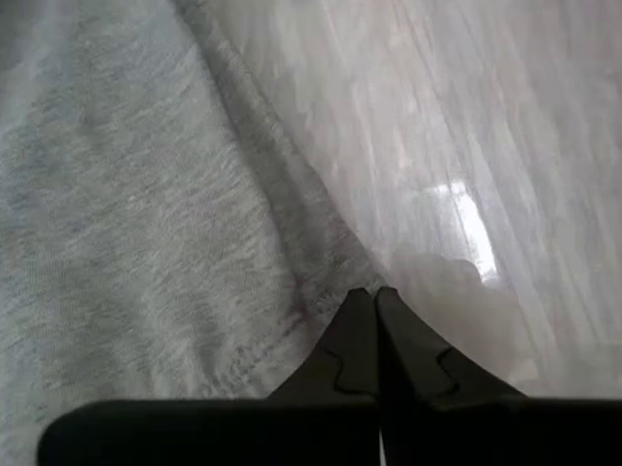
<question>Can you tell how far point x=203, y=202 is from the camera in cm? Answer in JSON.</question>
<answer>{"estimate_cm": 12.7}</answer>
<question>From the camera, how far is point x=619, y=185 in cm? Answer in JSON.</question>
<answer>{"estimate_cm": 10.8}</answer>
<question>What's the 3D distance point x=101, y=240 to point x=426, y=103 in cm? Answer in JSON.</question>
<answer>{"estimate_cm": 10.6}</answer>
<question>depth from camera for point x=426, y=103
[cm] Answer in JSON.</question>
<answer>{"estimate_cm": 12.4}</answer>
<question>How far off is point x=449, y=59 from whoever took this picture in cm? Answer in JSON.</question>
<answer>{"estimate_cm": 12.4}</answer>
